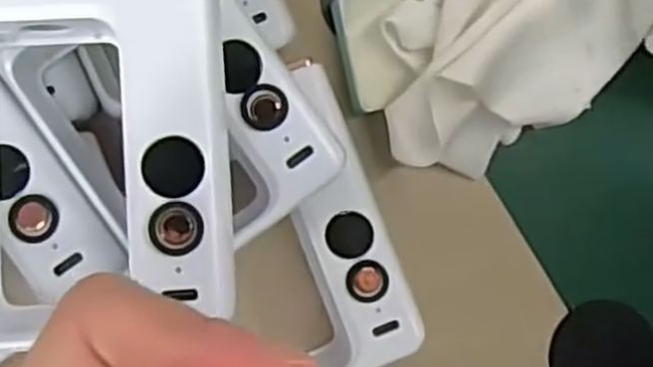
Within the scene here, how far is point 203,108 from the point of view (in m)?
0.185

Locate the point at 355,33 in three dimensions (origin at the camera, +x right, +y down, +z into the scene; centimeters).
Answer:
(0.9, -4.8, 25.1)

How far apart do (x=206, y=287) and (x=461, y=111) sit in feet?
0.326

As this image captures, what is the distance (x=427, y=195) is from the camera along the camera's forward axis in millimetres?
268

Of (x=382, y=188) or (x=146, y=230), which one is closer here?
(x=146, y=230)

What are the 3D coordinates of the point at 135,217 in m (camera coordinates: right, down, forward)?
(-0.044, 0.008, 0.182)

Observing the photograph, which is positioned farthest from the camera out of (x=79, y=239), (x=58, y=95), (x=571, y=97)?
(x=571, y=97)

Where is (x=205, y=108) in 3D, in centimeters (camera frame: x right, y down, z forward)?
(-2.9, -1.8, 18.5)

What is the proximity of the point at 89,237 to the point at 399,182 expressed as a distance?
105 millimetres

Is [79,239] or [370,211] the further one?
[370,211]

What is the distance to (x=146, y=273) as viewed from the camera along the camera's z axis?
0.183 meters

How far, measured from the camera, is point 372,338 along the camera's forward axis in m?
0.243

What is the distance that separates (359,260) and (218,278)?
66 mm

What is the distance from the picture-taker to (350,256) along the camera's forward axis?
24.1 cm

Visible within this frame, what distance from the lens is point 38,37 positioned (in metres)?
0.203

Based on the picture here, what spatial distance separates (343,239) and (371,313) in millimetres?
24

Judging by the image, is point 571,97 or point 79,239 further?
point 571,97

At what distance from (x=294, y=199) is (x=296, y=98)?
0.090 ft

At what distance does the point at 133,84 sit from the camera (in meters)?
0.181

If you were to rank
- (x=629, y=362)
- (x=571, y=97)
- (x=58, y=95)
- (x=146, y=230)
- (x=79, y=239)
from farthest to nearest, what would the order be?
(x=629, y=362) → (x=571, y=97) → (x=58, y=95) → (x=79, y=239) → (x=146, y=230)

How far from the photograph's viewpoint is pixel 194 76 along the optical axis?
18.4cm

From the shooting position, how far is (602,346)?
282mm

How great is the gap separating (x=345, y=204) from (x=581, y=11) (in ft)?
0.311
